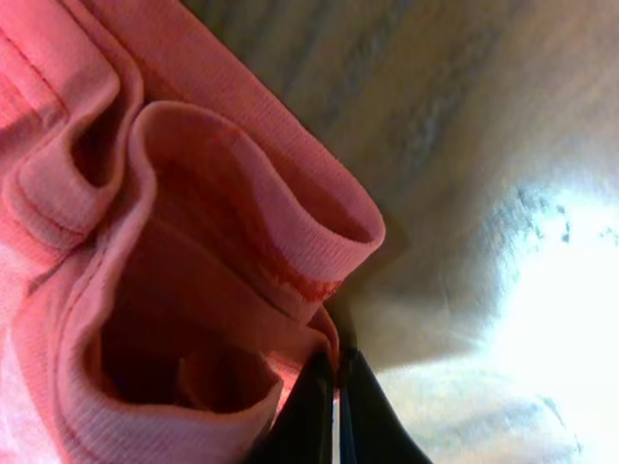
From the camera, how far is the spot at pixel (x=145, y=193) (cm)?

Maybe 8.1 centimetres.

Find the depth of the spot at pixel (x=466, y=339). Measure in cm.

The camera is 8.8 centimetres from the spot at pixel (x=466, y=339).

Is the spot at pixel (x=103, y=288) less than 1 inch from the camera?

no

